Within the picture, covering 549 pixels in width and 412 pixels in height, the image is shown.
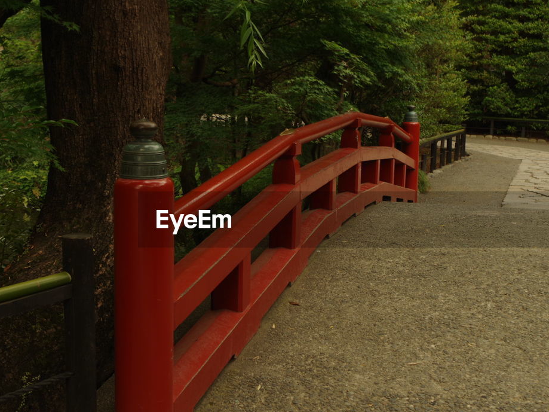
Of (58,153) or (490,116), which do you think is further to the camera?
(490,116)

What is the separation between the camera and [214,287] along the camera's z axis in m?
3.25

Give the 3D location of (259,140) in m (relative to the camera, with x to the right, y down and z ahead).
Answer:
(-0.18, -0.79, 8.34)

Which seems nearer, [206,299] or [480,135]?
[206,299]

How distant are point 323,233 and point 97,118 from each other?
2.33 m

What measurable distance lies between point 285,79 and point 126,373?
632 cm

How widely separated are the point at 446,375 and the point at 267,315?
3.90ft

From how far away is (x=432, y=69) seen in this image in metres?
17.8

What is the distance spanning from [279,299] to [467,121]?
25337mm

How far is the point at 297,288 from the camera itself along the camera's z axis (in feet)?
15.2

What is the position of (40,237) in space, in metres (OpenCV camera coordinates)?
(-1.31, 0.17, 3.79)

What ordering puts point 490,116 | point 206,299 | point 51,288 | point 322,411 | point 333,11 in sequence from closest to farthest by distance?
point 51,288
point 322,411
point 206,299
point 333,11
point 490,116

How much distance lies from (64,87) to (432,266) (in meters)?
2.89

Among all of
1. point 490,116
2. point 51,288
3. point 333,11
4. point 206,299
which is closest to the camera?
point 51,288

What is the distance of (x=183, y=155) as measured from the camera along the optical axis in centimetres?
826

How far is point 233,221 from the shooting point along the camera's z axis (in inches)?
149

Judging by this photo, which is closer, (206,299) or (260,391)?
(260,391)

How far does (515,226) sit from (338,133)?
2867 mm

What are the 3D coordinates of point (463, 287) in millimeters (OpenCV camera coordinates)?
(1278, 549, 4678)

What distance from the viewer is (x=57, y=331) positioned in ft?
11.3

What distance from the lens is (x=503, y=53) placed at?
93.0ft

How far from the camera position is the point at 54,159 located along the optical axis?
368 centimetres

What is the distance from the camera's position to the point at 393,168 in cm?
834
